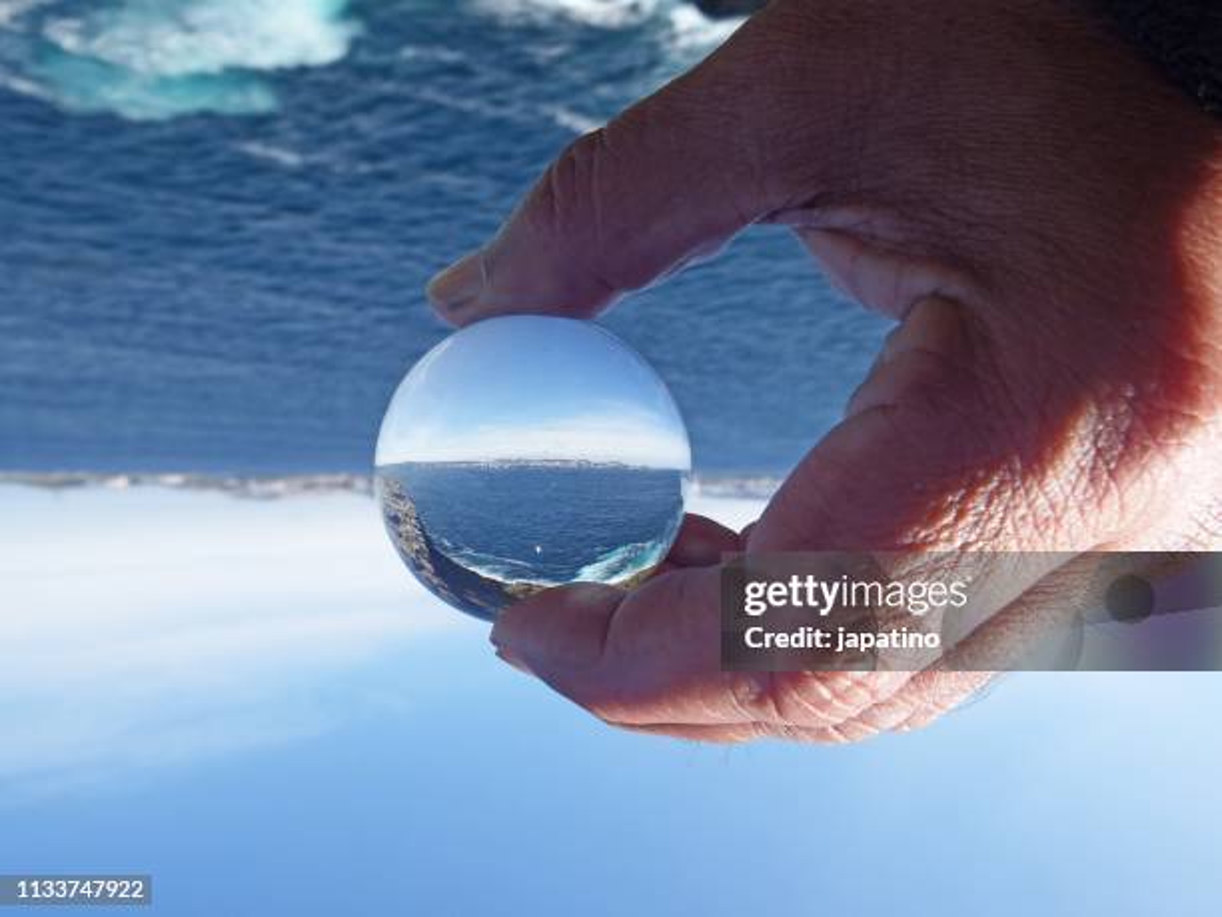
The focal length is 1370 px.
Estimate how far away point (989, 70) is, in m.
0.203
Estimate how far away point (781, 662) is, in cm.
19.9
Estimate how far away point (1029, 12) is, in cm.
20.3
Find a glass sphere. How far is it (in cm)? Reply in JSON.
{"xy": [532, 464], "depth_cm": 25.6}
